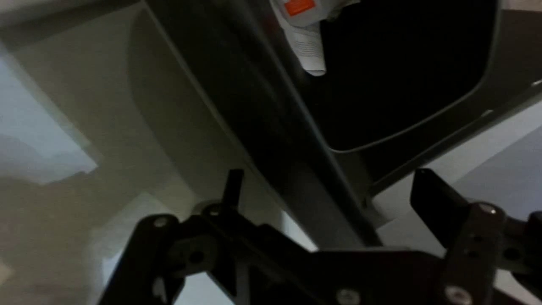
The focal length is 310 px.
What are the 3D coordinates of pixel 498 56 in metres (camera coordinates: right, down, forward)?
(0.357, -0.154, 0.492)

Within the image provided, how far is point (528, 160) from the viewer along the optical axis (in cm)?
39.4

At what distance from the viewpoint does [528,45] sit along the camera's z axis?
472 millimetres

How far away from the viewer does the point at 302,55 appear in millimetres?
666

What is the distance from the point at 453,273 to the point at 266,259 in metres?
0.047

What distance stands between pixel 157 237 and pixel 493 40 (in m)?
0.441

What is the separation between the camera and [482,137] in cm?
38.8

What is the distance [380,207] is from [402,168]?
0.063 meters

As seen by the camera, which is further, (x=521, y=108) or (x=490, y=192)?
(x=490, y=192)

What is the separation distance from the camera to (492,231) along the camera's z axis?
0.328ft

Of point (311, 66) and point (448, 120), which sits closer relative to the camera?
point (448, 120)

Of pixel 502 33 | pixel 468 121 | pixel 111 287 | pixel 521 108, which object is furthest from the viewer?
pixel 502 33

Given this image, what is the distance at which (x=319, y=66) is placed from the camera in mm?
669

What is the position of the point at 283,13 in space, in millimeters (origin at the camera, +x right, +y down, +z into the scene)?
(22, -300, 668)

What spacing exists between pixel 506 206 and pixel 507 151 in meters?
0.089

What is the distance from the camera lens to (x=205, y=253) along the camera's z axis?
0.115 metres

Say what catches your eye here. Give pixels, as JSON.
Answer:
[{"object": "lid", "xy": [271, 122]}]

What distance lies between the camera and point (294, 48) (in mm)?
669
